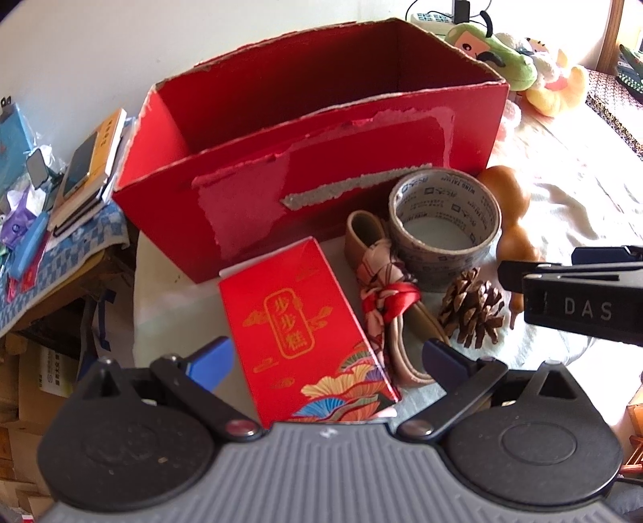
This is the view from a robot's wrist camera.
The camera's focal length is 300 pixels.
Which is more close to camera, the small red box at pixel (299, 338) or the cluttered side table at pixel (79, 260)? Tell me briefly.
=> The small red box, it seems.
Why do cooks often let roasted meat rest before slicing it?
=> Resting helps the meat hold on to more of its juices when it is cut.
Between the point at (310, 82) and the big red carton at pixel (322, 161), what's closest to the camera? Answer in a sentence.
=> It's the big red carton at pixel (322, 161).
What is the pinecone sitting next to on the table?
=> The pinecone is next to a roll of tape.
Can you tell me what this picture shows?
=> It shows a robot gripper in front of a cloth-covered table that holds an open red box, a red packet with gold Chinese characters, a roll of tape, a pinecone and other small items.
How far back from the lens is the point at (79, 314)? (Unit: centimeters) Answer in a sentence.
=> Its depth is about 62.4 cm.
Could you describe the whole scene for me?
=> A dark gripper reaches in from the bottom of the view toward a table covered with a pale cloth, where a worn, open red box stands behind a roll of tape, a pinecone and a decorated red packet. Soft toys sit at the back right of the table. On the left, another surface with a blue and white checked cover is piled with books and assorted items.
